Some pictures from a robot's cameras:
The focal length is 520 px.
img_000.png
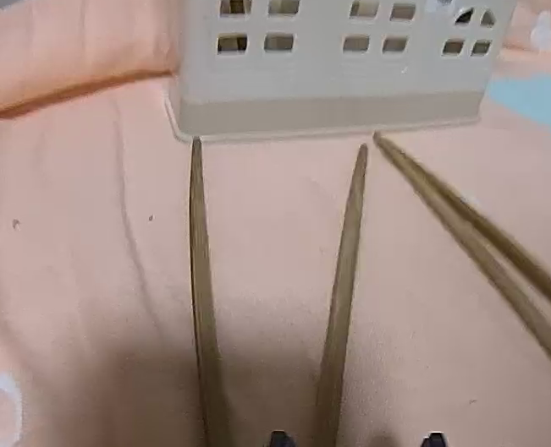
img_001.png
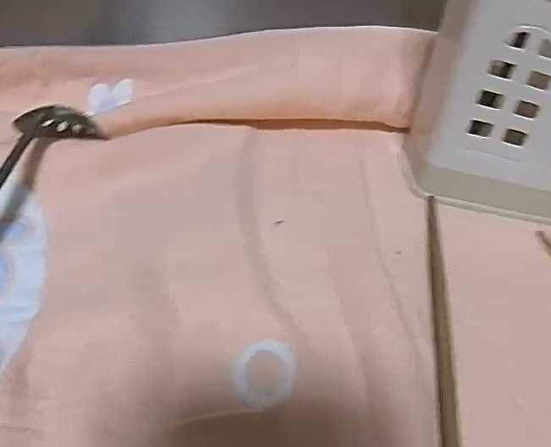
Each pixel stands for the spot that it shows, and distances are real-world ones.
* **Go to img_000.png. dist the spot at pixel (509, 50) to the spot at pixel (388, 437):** 15.9 inches.
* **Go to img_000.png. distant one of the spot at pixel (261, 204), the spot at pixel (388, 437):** The spot at pixel (261, 204).
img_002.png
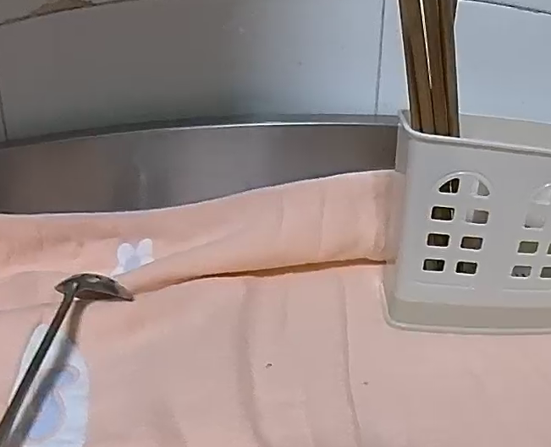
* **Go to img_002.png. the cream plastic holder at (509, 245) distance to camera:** 12.4 inches.
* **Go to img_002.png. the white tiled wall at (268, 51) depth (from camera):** 16.0 inches.
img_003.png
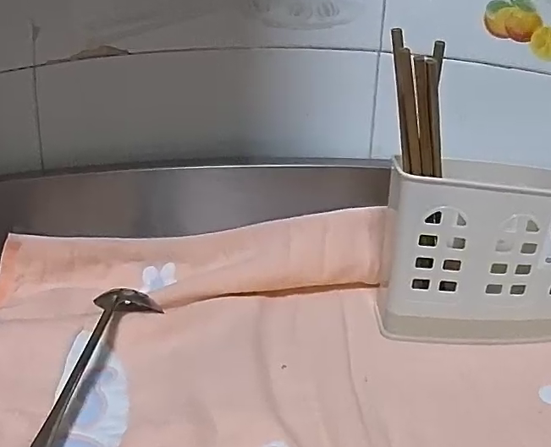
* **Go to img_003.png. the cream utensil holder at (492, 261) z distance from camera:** 15.0 inches.
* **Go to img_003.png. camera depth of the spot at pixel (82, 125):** 18.9 inches.
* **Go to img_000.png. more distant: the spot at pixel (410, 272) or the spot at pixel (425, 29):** The spot at pixel (425, 29).
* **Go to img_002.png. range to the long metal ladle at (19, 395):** 10.9 inches.
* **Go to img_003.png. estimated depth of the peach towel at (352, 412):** 13.1 inches.
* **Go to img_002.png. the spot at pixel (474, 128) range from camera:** 13.4 inches.
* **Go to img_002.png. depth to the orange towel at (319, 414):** 11.1 inches.
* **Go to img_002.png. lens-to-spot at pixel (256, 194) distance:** 16.5 inches.
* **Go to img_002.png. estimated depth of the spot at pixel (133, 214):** 17.0 inches.
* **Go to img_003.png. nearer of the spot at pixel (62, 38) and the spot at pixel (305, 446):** The spot at pixel (305, 446).
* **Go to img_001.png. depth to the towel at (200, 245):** 9.7 inches.
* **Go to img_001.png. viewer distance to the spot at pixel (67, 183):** 10.7 inches.
